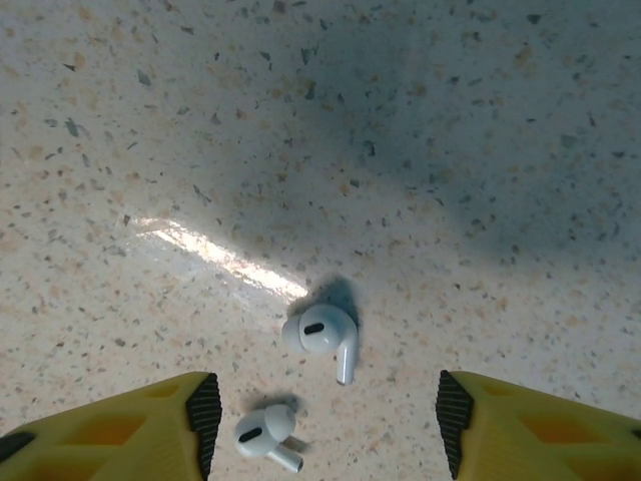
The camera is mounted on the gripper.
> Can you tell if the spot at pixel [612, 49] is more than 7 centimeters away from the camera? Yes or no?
yes
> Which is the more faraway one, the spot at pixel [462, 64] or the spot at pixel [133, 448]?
the spot at pixel [462, 64]
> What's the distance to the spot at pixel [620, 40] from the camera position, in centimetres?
9.5 centimeters
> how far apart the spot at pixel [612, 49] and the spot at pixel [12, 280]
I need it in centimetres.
19.0 centimeters
